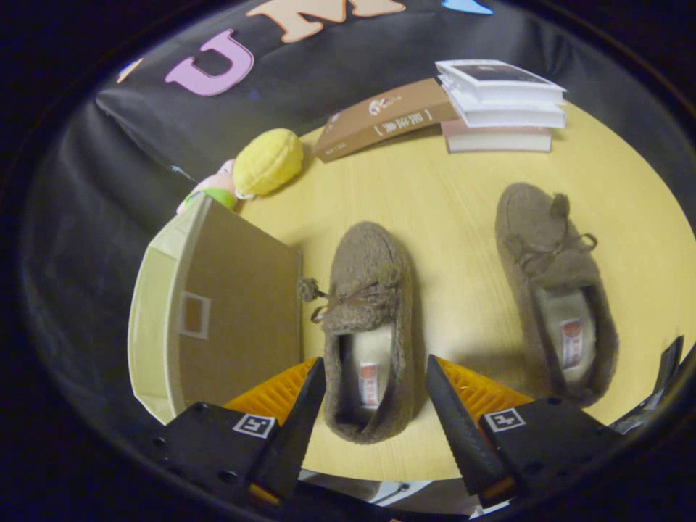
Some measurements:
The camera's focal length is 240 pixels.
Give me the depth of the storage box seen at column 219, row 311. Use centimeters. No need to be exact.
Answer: About 19 cm
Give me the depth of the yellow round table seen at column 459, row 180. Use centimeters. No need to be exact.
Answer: About 28 cm
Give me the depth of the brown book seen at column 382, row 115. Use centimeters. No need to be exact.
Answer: About 34 cm
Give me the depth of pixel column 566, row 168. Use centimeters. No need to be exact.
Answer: About 21 cm
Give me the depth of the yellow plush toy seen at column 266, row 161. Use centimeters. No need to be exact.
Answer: About 40 cm
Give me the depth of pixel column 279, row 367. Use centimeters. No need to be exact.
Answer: About 23 cm
